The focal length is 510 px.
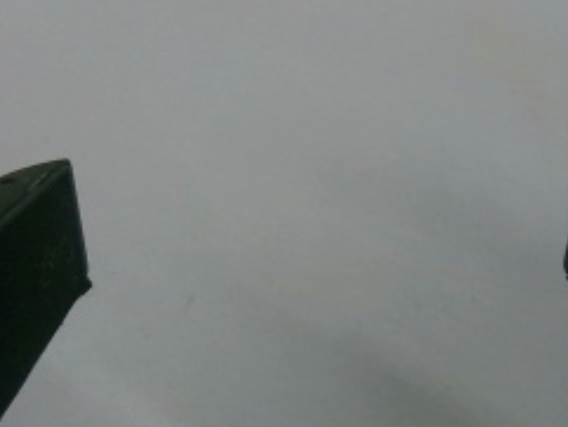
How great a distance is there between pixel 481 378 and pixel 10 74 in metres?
0.235

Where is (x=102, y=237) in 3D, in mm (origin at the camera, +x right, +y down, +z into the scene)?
(-62, 8, 176)

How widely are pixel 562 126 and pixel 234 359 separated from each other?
0.484 ft

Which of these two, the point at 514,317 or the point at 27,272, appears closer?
the point at 27,272

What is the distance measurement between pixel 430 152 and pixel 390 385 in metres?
0.089

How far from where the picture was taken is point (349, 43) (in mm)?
234

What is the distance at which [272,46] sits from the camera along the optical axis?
23.8cm

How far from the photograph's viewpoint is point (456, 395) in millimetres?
136

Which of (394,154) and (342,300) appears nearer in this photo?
(342,300)

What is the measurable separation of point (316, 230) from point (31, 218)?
10.6cm

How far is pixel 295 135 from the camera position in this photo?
20.0 cm

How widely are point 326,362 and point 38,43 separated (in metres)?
0.214

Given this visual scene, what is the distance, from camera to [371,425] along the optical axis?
0.439 ft

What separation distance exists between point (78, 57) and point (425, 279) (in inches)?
7.50

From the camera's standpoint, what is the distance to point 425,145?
191mm

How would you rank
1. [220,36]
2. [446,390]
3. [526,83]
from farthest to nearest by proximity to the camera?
[220,36] > [526,83] > [446,390]

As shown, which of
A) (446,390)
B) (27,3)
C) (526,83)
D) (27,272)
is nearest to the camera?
(27,272)

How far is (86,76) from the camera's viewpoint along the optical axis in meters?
0.233

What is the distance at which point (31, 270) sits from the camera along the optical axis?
0.249 ft

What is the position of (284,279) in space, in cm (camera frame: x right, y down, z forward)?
(0.0, 2.0, 16.1)

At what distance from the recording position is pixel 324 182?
0.601 ft

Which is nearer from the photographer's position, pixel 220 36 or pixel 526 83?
pixel 526 83

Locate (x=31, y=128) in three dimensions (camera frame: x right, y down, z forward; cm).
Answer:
(-10.6, -3.6, 21.4)
